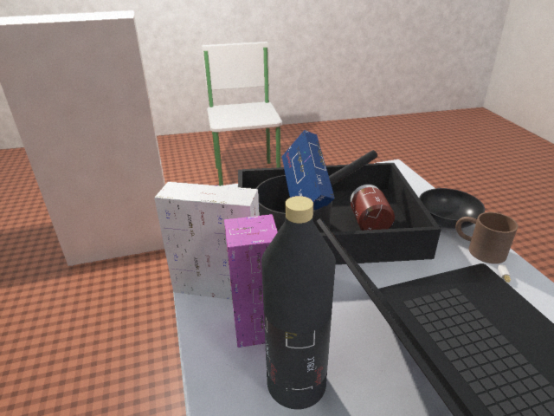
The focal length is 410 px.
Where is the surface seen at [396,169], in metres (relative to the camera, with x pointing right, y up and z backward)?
(0.296, 0.096, -1.027)

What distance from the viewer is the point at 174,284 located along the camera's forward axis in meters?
0.766

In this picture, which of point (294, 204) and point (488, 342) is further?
point (488, 342)

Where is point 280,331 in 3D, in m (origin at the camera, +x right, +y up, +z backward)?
(0.004, -0.150, -0.502)

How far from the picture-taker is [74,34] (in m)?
1.596

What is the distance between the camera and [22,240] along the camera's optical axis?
2.302 m

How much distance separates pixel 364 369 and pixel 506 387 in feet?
0.647

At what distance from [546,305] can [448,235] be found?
236 mm

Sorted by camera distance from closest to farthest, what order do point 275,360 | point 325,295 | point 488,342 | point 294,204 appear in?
point 294,204, point 325,295, point 275,360, point 488,342

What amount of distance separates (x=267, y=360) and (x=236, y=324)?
0.299 feet

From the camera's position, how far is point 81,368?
1588mm

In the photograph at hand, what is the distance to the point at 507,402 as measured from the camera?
1.859 ft

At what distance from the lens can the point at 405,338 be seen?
439 mm

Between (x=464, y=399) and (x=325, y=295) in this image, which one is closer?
(x=325, y=295)

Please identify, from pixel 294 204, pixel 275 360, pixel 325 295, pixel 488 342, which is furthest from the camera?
pixel 488 342

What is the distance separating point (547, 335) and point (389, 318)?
0.375 m

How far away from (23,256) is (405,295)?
7.002 feet

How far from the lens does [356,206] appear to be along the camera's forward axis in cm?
92.0

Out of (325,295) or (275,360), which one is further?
(275,360)

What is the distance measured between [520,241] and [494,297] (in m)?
1.750

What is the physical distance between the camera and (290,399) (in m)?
0.566

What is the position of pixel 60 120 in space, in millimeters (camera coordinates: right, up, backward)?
(-914, 370, -1739)

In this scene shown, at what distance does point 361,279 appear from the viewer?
0.519 metres
